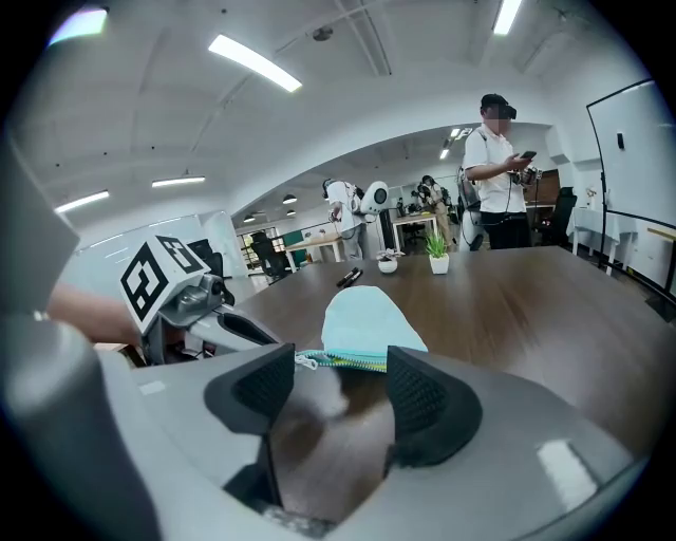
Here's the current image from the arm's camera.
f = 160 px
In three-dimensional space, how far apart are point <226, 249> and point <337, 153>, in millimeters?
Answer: Around 4015 mm, point to point.
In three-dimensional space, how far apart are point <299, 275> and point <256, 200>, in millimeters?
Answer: Around 3827 mm, point to point.
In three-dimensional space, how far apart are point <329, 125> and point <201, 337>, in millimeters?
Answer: Around 3345 mm, point to point.
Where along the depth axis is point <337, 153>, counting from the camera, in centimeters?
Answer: Maybe 240.9 cm.
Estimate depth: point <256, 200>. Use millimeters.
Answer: It's 3560 mm away.
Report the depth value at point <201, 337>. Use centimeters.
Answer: I'd estimate 10.4 cm.
